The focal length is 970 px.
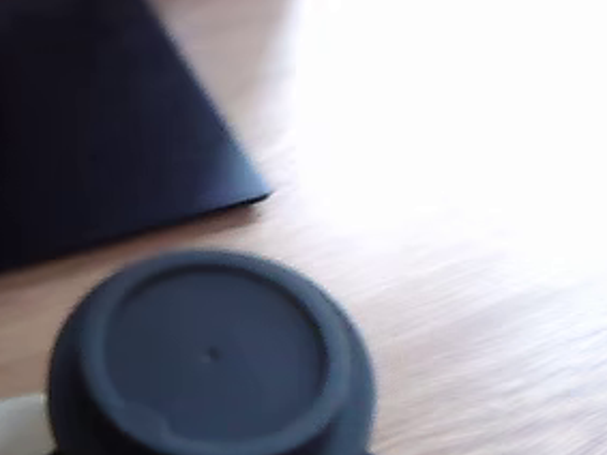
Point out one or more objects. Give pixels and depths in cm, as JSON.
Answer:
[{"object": "dark grey capsule", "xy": [211, 398], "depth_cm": 10.1}]

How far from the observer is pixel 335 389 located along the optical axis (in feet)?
0.341

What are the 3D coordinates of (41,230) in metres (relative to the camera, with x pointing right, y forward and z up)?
(-0.095, 0.347, -0.001)

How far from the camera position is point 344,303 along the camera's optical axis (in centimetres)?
34.6

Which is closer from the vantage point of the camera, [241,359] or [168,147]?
[241,359]

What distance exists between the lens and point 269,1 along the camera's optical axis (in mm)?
479

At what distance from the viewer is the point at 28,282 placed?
1.103 ft

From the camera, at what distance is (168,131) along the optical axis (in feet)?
1.287

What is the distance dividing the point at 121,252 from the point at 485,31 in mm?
219

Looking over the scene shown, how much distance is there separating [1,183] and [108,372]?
0.916 feet

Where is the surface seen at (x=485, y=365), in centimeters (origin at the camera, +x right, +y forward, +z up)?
(5.9, 33.4, -4.6)

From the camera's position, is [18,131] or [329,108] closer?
[18,131]

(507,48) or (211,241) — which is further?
(507,48)

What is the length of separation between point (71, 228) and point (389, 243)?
0.384 ft

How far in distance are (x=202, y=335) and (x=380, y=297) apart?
24.6cm

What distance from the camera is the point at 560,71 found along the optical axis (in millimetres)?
458

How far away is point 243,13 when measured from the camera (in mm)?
469

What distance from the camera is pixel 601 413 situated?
32.6cm
